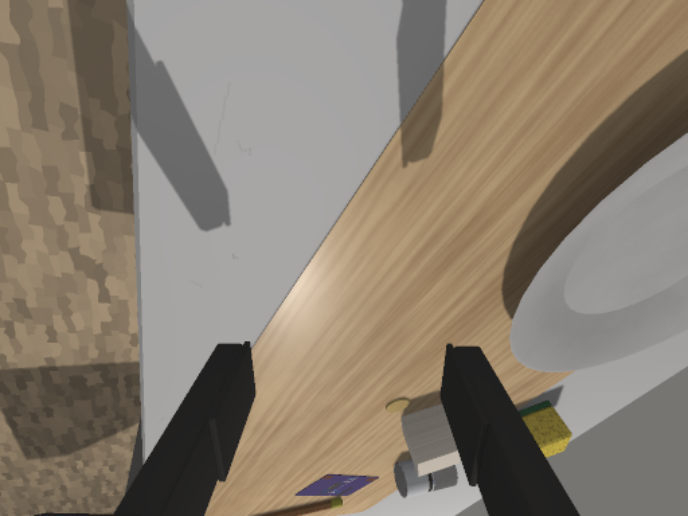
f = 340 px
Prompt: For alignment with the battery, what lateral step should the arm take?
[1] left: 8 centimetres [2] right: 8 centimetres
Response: [2] right: 8 centimetres

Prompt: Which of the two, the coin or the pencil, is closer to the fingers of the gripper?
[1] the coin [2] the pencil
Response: [1] the coin

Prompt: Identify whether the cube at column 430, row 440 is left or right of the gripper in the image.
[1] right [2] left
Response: [1] right

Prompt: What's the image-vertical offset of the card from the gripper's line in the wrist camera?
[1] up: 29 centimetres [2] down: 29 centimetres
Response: [2] down: 29 centimetres

